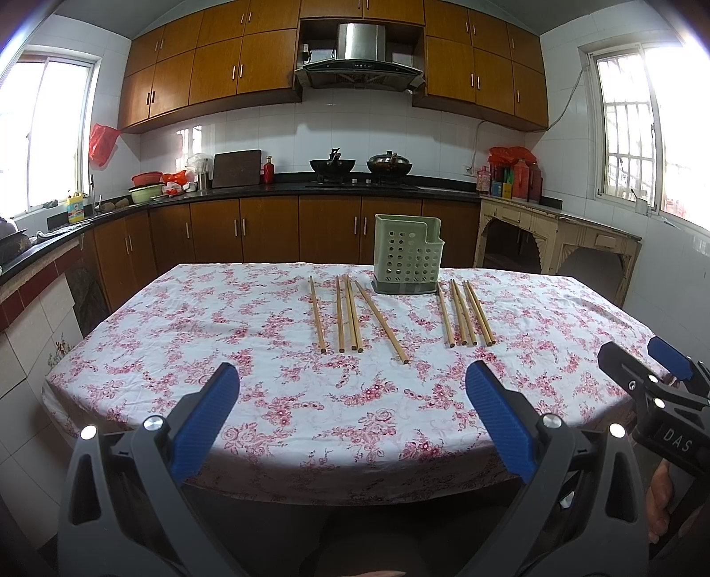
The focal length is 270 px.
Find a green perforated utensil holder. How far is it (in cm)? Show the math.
Location: (408, 243)
Edge pixels: (374, 253), (441, 256)
Size in pixels = √((441 - 374)² + (256 - 253)²) = 67 px
Real size ≈ 13.1 cm
Distance from the camera = focal length · real size / size in pixels = 270 · 13.1 / 67 = 52.8 cm
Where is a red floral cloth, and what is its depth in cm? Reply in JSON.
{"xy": [333, 427], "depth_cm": 23.9}
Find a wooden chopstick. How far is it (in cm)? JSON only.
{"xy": [398, 347], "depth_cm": 35.8}
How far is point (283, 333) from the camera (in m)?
0.38
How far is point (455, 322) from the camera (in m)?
0.43
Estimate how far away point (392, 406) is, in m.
0.27
